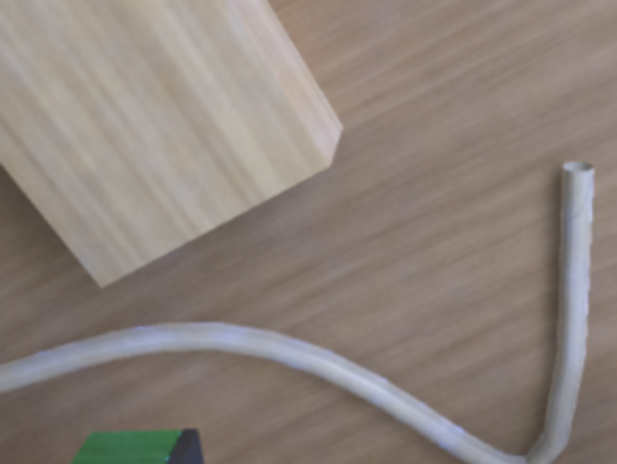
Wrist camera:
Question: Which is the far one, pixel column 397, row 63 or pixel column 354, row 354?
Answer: Looks like pixel column 354, row 354.

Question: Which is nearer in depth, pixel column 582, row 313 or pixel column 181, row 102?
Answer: Should be pixel column 181, row 102.

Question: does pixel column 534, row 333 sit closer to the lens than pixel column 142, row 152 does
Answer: no

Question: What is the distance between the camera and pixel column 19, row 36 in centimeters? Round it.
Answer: I'd say 12 cm.

